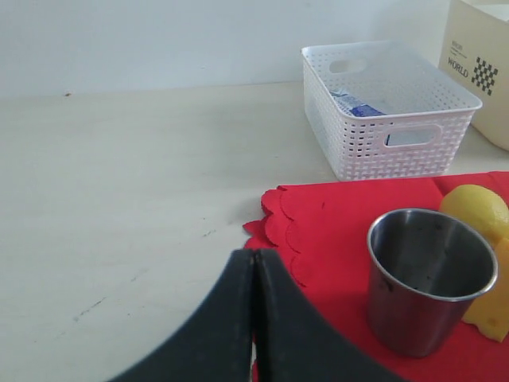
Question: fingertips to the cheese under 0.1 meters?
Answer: no

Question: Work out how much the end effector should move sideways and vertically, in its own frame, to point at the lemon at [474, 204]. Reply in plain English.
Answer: The alignment correction needed for the lemon at [474, 204] in the gripper frame is 0.181 meters right and 0.067 meters down.

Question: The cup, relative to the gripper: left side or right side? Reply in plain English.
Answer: To grasp the cup, the jaws have to slide right.

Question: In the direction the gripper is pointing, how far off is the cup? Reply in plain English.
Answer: The gripper's remaining advance to be level with the cup is 0.147 meters.

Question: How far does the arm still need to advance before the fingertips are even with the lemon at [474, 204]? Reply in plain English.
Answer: Measured along the approach axis, the fingertips are short of the lemon at [474, 204] by 0.195 meters.

